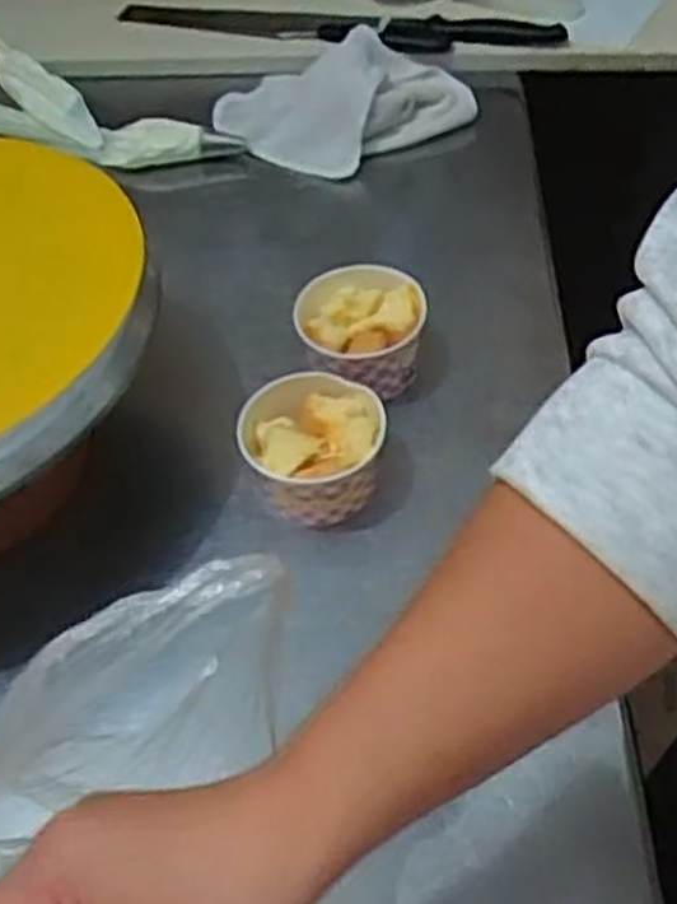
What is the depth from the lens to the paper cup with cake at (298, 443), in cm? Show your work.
Edges: (311, 371), (311, 528)
True span across the view ≈ 9.5 cm
Span in pixels = 528 − 371 = 157 px
Focal length ≈ 990 px
Depth = focal length × true span ÷ span in pixels = 990 × 9.5 ÷ 157 = 59.9 cm
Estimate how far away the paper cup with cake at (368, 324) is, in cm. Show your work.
Edges: (381, 264), (381, 399)
True span across the view ≈ 9.0 cm
Span in pixels = 399 − 264 = 135 px
Depth = focal length × true span ÷ span in pixels = 990 × 9.0 ÷ 135 = 66.0 cm
